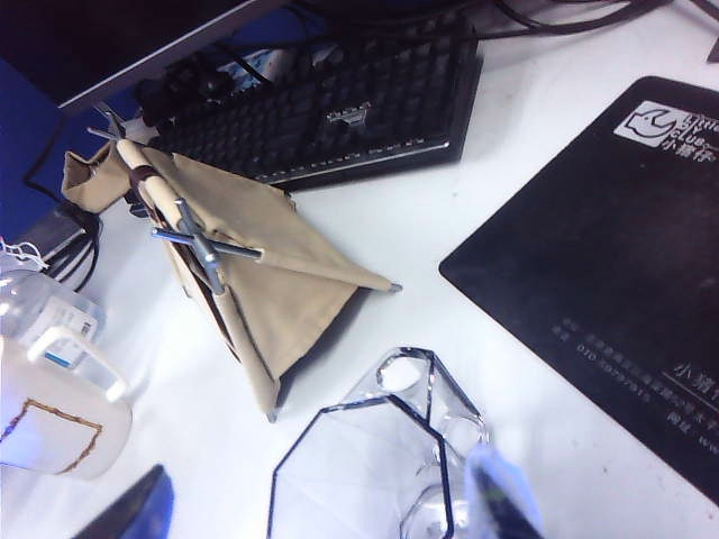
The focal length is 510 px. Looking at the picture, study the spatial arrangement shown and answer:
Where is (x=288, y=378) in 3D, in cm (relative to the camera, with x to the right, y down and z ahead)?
(-5.7, 8.2, 37.6)

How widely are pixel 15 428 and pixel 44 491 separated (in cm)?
13.3

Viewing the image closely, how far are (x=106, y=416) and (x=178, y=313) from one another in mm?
112

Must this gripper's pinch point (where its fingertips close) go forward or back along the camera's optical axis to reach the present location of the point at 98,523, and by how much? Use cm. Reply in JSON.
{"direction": "back", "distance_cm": 1.8}

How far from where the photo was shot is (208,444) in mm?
380

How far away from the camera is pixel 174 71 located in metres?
0.649

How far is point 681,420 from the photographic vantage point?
9.51 inches

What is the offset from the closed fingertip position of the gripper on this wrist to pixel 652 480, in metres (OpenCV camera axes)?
(0.140, 0.060, 0.139)

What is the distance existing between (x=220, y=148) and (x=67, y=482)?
1.125 feet

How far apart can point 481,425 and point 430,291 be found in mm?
103

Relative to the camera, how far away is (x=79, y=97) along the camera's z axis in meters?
0.535

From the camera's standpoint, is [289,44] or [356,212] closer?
[356,212]

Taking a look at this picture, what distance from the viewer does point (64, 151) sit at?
795 millimetres

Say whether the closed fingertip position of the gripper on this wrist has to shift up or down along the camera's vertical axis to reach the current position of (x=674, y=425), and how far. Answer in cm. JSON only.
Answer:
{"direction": "down", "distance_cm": 3.7}

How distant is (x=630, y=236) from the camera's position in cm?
30.5

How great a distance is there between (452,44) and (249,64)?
1.044 feet

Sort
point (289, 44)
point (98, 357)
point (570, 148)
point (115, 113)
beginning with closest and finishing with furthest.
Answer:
point (570, 148), point (98, 357), point (289, 44), point (115, 113)

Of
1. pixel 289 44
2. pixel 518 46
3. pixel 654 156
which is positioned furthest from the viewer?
pixel 289 44

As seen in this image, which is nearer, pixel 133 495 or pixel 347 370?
pixel 133 495

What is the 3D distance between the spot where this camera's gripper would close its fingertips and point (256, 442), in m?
0.284

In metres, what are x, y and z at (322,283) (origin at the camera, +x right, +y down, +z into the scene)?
(-0.028, 0.010, 0.334)

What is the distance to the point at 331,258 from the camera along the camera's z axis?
1.137ft

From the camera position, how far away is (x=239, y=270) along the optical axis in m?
0.293

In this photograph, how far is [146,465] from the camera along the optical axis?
1.309 feet

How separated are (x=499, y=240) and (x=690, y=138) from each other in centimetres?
13.1

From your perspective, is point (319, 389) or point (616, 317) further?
point (319, 389)

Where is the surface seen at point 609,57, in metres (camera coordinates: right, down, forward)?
(0.188, -0.163, 0.397)
